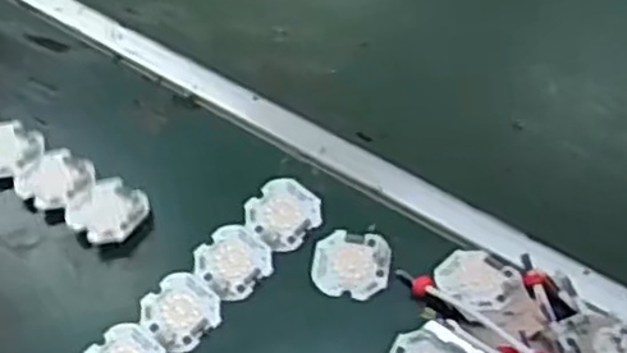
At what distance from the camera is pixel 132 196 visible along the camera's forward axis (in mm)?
559

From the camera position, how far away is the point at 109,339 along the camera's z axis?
1.687ft

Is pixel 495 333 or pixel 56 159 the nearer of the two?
pixel 495 333

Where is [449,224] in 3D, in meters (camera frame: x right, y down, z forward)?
(0.089, 0.032, 0.561)

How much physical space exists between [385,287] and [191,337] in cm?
12.7

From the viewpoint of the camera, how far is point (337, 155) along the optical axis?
58.6 cm

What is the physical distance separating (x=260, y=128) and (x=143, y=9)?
0.17 metres

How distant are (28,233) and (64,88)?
5.10 inches

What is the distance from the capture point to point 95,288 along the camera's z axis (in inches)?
21.07

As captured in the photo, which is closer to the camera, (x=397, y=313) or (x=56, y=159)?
(x=397, y=313)

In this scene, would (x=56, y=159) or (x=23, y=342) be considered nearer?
(x=23, y=342)

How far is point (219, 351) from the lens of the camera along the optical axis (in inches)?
20.23

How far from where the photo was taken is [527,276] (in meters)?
0.54

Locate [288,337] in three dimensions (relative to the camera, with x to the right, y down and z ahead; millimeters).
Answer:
(-16, 100, 519)

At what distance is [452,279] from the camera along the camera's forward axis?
53.1 centimetres

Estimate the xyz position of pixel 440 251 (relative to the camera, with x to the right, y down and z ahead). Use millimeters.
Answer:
(81, 49, 548)

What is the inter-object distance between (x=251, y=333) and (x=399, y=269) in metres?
0.10

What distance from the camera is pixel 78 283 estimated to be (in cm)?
53.8

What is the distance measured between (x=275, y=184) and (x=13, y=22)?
25.8 centimetres

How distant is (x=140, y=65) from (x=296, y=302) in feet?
0.74

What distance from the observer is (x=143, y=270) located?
543 millimetres
